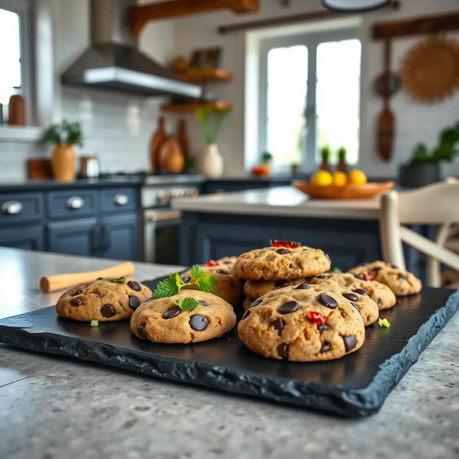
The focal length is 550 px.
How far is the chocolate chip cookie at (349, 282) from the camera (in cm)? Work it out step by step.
Edges: (315, 275), (393, 306)
True size ≈ 12.2 cm
Size in pixels = √((393 - 315)² + (306 - 275)²) = 84 px
Distance = focal length × true size / size in pixels = 550 × 12.2 / 84 = 79.9 cm
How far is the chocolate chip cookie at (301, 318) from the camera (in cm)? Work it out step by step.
Edges: (237, 325), (364, 325)
True size ≈ 13.8 cm
Size in pixels = 364 - 237 = 127 px
Distance = focal length × true size / size in pixels = 550 × 13.8 / 127 = 59.8 cm
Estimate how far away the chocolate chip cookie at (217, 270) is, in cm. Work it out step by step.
Edges: (182, 279), (239, 280)
True size ≈ 8.4 cm
Size in pixels = √((239 - 182)² + (280 - 279)²) = 57 px
Distance = focal length × true size / size in pixels = 550 × 8.4 / 57 = 81.1 cm
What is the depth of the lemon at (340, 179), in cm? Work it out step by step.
Edges: (339, 171), (339, 186)
True size ≈ 7.0 cm
Size in pixels = 186 - 171 = 15 px
Distance = focal length × true size / size in pixels = 550 × 7.0 / 15 = 256.7 cm
